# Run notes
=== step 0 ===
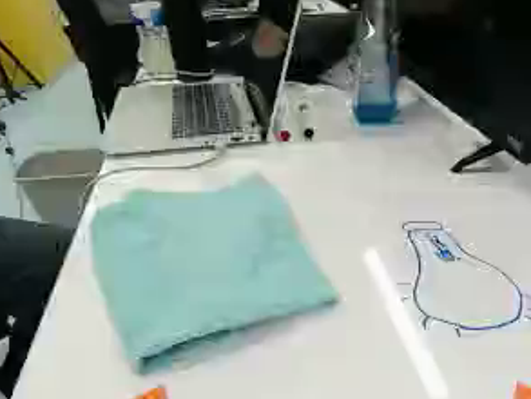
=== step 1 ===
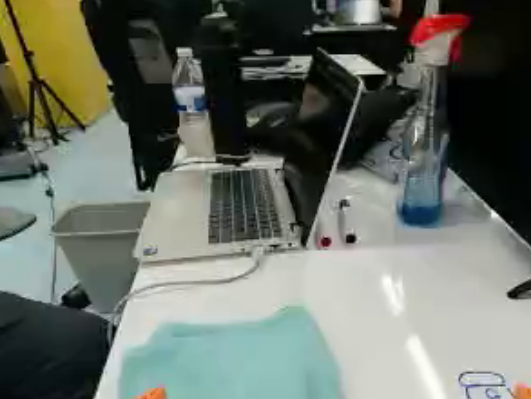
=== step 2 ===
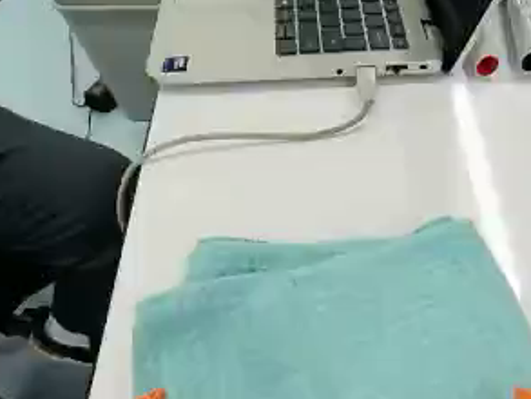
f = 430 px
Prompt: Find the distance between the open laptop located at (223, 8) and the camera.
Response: 0.419 m

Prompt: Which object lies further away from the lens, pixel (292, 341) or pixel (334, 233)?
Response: pixel (334, 233)

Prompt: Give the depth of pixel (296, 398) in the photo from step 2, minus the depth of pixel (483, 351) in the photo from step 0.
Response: -0.098 m

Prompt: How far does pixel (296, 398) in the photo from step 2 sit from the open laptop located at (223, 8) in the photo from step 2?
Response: 0.342 m

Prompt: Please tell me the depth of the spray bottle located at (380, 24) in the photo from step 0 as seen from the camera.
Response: 0.692 m

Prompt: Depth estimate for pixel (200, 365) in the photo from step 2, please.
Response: 0.196 m

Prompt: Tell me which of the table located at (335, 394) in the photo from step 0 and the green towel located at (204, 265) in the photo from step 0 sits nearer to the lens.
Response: the table

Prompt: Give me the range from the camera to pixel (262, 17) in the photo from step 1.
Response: 1.729 m

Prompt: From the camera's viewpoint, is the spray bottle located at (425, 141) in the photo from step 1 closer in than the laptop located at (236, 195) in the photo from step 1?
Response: yep

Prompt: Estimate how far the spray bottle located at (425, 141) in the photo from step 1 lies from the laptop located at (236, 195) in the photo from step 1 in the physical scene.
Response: 0.318 m

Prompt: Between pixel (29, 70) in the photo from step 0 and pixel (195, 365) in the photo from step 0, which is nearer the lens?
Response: pixel (195, 365) in the photo from step 0

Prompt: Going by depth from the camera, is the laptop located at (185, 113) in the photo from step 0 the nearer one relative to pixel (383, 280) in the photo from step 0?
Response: nope

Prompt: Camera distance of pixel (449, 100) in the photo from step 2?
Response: 0.329 m

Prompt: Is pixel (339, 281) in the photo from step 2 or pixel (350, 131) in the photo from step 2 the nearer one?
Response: pixel (339, 281) in the photo from step 2

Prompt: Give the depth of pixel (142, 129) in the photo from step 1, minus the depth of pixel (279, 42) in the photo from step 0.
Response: 0.770 m

